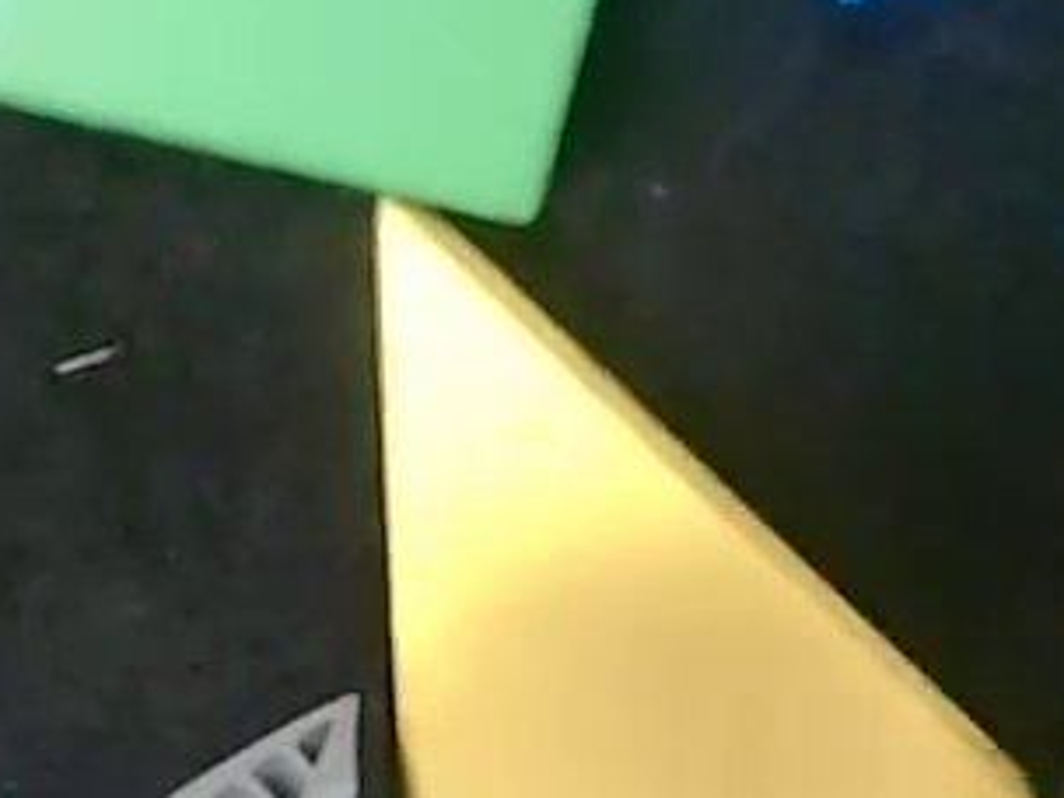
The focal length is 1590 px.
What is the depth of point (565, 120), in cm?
10.6
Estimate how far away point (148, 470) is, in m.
0.117
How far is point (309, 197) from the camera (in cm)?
10.8
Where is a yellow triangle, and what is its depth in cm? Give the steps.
Position in the image: (607, 750)
Edges: (399, 735), (955, 710)
Apparent size = sqrt((955 - 399)**2 + (735 - 710)**2) = 557 px
Actual size ~ 4.0 cm
Depth = focal length * actual size / apparent size = 1590 * 4.0 / 557 = 11.4 cm
